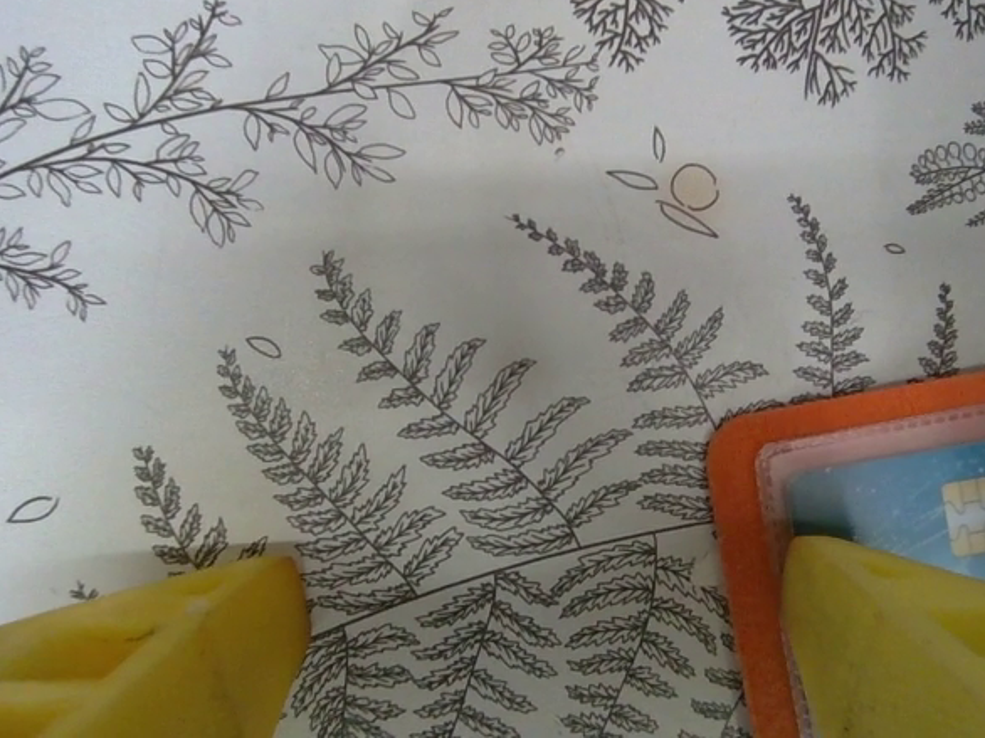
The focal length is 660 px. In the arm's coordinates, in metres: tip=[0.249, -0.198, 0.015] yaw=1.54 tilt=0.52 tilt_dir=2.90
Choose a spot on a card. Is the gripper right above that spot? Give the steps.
Card: pixel (969, 511)
Spot straight below the gripper: (536, 568)
Gap right in the picture ≈ 0.065 m
Gap up in the picture ≈ 0.007 m
Picture right, in the arm's axes = (cos(yaw), sin(yaw)) = (cos(1.54), sin(1.54)) = (0.031, 1.000)
Picture up, in the arm's axes = (-sin(yaw), cos(yaw)) = (-1.000, 0.031)
Move = gap right × picture right + gap up × picture up = 0.065 × (0.031, 1.000) + 0.007 × (-1.000, 0.031) = (-0.005, 0.065) m
Goal = tip + move = (0.249, -0.198) + (-0.005, 0.065) = (0.244, -0.133) m
Length of the move = √((-0.005)² + 0.065²) = 0.065 m
Lined up (within 0.02 m)? 0.065 ≥ 0.02, so no
